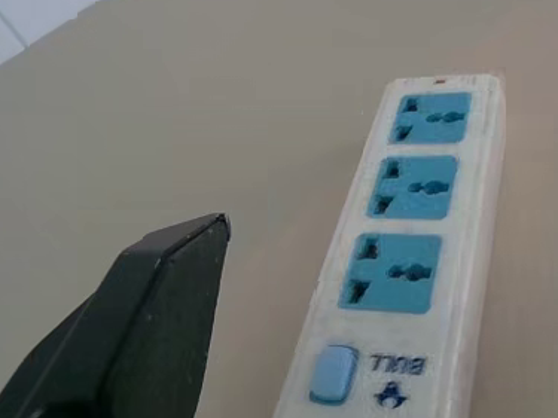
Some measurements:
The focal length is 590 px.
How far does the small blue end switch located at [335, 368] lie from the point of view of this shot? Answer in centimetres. About 17.8 cm.
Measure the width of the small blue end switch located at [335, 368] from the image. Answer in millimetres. About 12 mm.
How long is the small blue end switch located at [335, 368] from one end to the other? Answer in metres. About 0.018 m.
